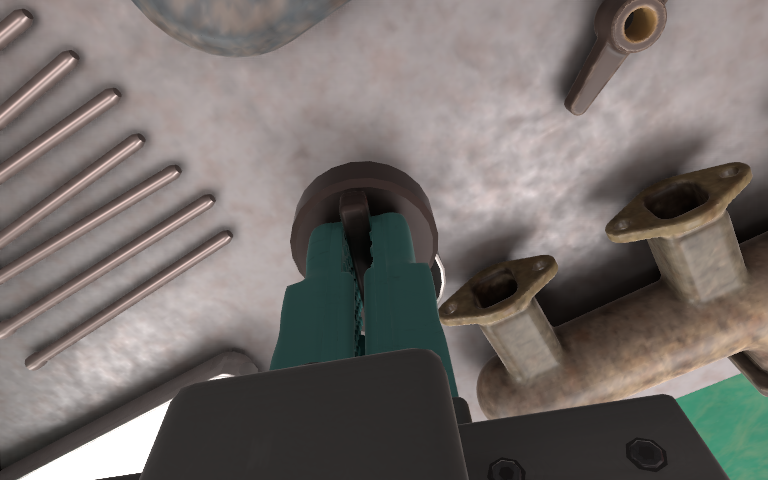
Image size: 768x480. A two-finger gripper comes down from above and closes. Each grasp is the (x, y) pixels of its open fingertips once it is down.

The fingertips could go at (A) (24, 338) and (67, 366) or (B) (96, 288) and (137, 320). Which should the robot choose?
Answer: B

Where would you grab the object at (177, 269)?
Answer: [[108, 285], [143, 313]]

